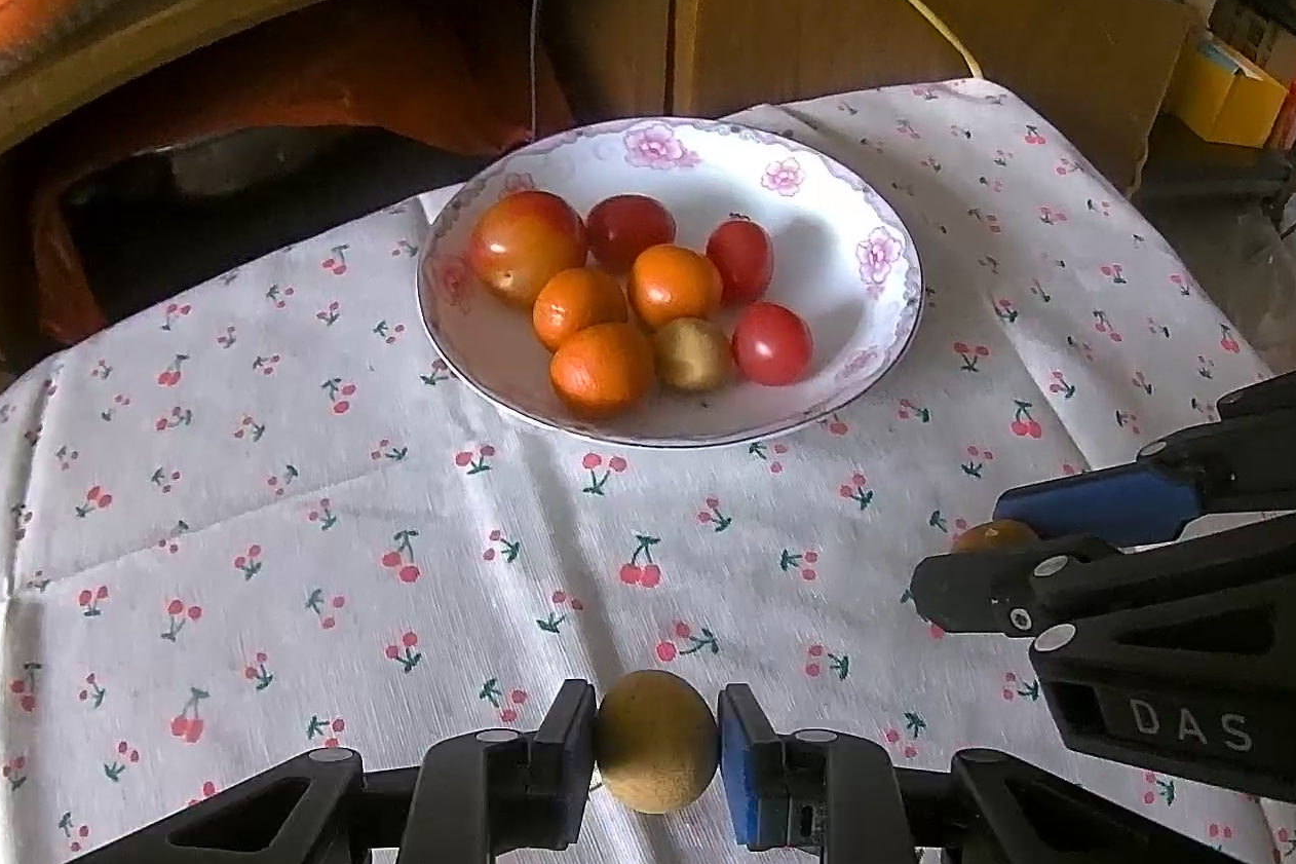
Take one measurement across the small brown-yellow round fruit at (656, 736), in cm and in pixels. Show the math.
Physical size ≈ 2.8 cm
Endpoints: (656, 670), (656, 813)
Size in pixels = 813 − 670 = 143 px
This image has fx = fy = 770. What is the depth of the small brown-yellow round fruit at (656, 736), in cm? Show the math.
Distance from the camera = focal length × physical size / size in pixels = 770 × 2.8 / 143 = 15.1 cm
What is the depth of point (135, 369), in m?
0.27
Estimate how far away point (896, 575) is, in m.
0.23
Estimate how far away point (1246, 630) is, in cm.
7.7
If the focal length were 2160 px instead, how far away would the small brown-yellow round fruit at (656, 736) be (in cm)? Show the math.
Distance from the camera = focal length × physical size / size in pixels = 2160 × 2.8 / 143 = 42.3 cm
